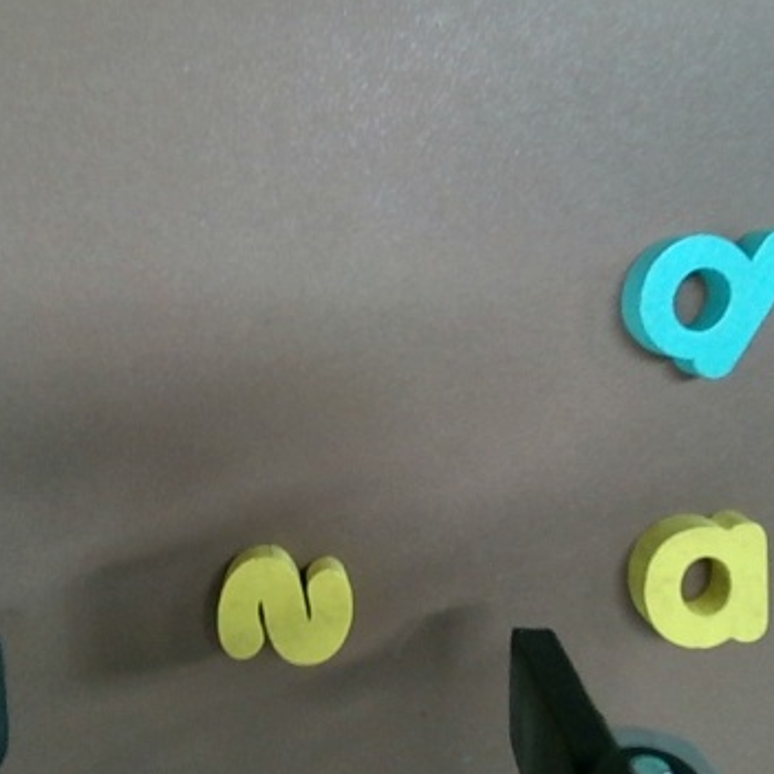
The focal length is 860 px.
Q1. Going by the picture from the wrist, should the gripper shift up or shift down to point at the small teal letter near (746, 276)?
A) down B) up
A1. B

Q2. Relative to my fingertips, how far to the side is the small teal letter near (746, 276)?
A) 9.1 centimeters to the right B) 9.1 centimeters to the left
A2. A

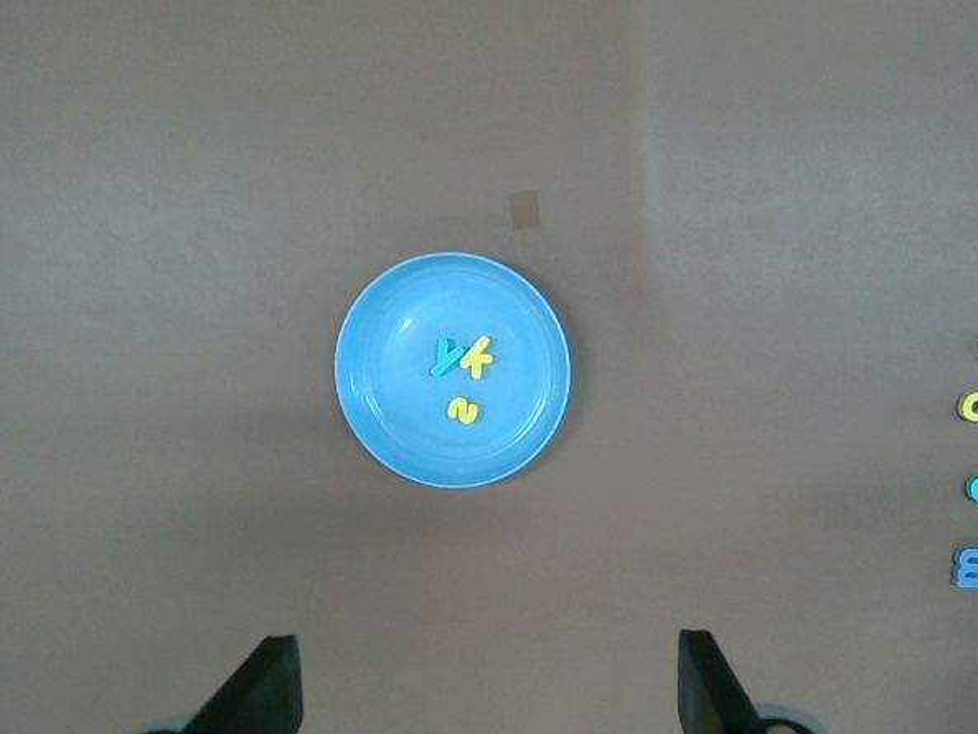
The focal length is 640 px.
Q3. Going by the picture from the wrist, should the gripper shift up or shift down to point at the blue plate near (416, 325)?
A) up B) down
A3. A

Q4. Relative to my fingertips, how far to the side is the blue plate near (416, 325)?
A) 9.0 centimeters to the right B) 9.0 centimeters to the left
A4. B

